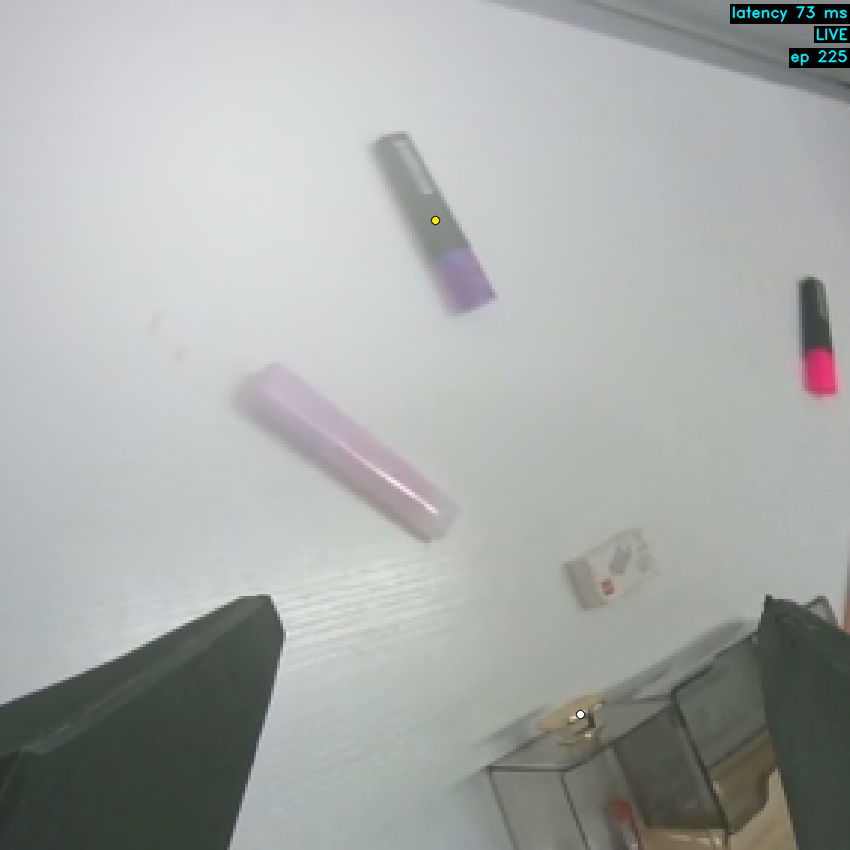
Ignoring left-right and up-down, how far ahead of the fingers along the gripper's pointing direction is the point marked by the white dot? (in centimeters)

10.9 cm.

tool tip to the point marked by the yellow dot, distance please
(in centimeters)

36.6 cm.

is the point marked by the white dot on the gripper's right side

Yes.

